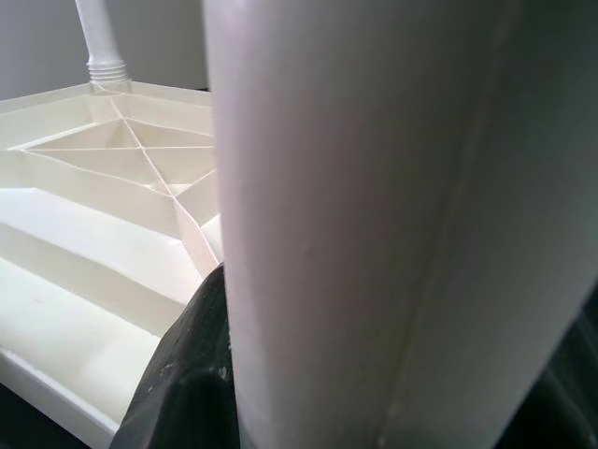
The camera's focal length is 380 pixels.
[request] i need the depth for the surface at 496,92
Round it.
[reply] 0.04 meters
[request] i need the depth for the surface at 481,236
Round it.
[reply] 0.05 meters
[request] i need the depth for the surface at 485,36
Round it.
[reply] 0.04 meters
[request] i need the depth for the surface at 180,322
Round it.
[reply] 0.07 meters
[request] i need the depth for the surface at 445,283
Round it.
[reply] 0.05 meters
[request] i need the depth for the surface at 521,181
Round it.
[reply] 0.04 meters
